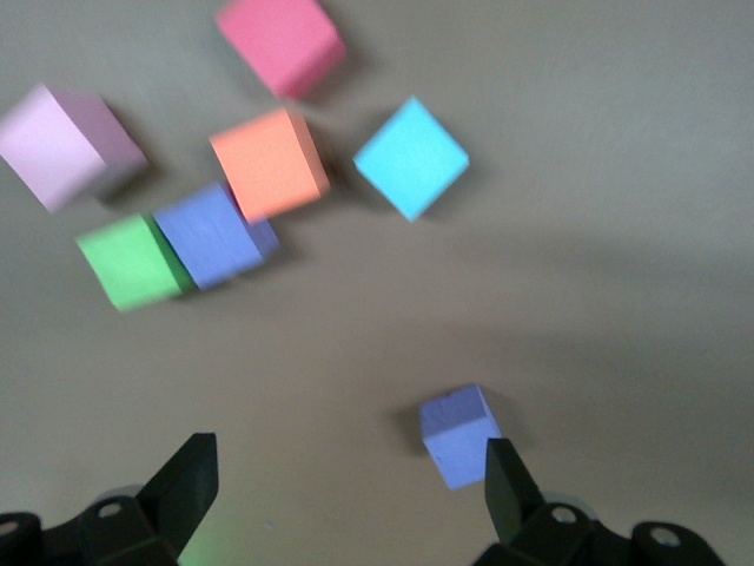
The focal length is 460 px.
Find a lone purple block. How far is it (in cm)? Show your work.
Location: (462, 435)
Edges: (429, 452), (496, 421)
Apparent size = sqrt((496 - 429)^2 + (452 - 421)^2) = 74 px
Physical size: about 6.4 cm
Distance from the camera = focal length * physical size / apparent size = 460 * 6.4 / 74 = 39.8 cm
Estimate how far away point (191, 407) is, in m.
0.457
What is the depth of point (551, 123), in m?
0.373
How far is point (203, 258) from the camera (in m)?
0.350
